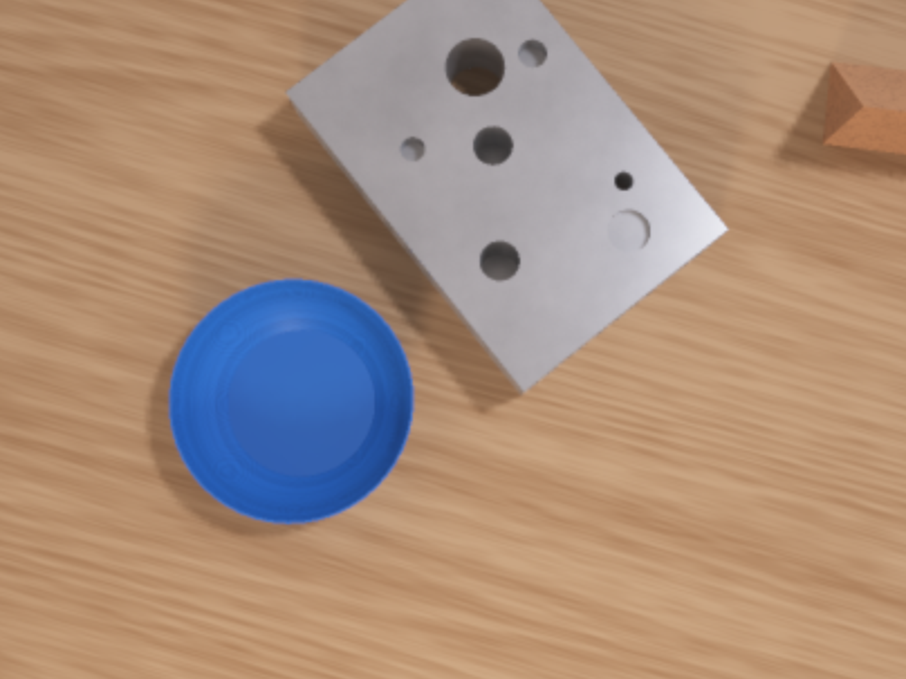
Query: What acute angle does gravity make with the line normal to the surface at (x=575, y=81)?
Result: Approximately 0°.
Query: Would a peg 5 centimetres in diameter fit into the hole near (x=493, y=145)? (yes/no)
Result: No.
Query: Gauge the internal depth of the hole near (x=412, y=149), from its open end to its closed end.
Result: Approximately 1 centimetre.
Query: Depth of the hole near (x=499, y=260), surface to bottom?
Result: Approximately 4 centimetres.
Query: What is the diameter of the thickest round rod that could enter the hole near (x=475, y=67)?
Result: Approximately 3 centimetres.
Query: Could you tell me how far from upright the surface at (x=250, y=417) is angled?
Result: Approximately 90°.
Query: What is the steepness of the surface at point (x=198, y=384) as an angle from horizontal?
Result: Approximately 52°.
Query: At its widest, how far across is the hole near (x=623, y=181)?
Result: Approximately 1 centimetre.
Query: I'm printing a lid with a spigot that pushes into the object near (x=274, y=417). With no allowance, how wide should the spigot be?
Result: Approximately 13 centimetres.
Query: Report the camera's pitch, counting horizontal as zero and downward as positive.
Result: Approximately 84°.
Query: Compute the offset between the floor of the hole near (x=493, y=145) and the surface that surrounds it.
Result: Approximately 4 centimetres.
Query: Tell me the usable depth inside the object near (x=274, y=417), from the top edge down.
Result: Approximately 3 centimetres.
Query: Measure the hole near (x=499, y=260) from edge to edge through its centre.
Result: Approximately 2 centimetres.
